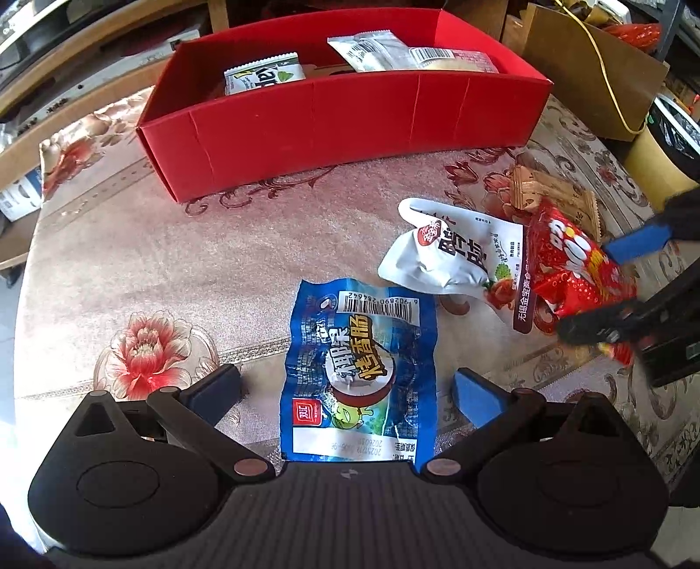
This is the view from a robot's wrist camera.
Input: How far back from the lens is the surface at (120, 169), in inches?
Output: About 8.8 in from the camera.
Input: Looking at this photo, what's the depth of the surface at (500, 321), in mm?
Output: About 162 mm from the camera.
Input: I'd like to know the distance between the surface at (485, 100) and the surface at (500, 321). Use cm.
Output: Approximately 14.8 cm.
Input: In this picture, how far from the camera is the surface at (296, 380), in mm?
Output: Its depth is about 140 mm.
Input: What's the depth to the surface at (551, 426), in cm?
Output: Estimated at 7.8 cm.
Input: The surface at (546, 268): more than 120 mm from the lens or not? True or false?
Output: true
